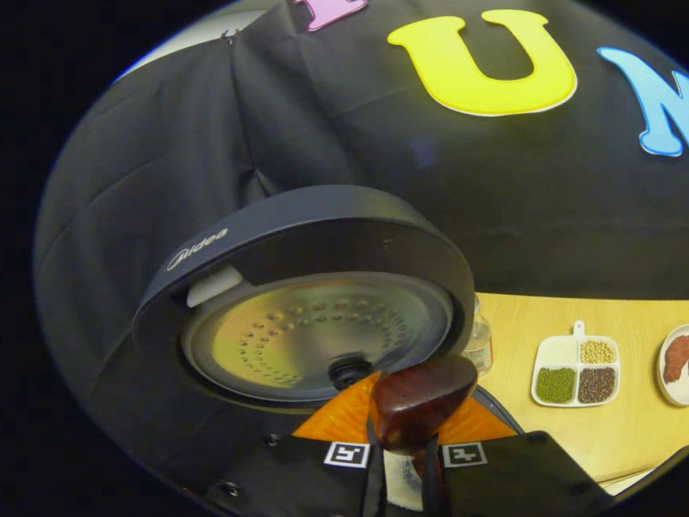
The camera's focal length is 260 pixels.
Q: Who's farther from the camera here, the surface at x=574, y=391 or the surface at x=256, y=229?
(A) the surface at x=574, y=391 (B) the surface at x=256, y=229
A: (A)
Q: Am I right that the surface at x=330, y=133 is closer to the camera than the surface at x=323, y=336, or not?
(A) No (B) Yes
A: (A)
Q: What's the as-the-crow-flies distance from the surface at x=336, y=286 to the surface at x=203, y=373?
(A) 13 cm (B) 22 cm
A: (A)
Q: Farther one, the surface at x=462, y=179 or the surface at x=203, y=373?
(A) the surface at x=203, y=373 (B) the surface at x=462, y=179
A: (B)
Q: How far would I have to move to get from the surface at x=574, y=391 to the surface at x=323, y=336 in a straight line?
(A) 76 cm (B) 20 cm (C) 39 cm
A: (C)
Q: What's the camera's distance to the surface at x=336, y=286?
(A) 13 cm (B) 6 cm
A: (A)
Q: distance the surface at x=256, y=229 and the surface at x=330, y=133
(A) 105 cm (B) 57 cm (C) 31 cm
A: (B)
